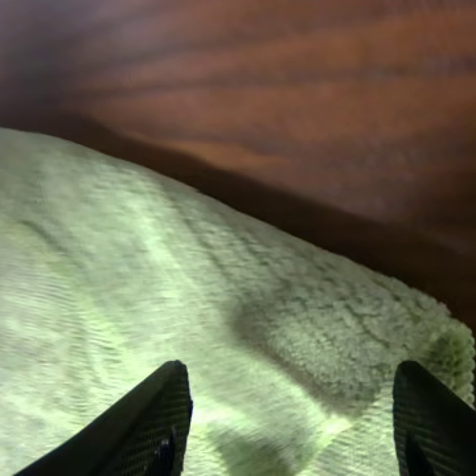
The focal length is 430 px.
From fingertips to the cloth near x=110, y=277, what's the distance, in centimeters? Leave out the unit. 9.6
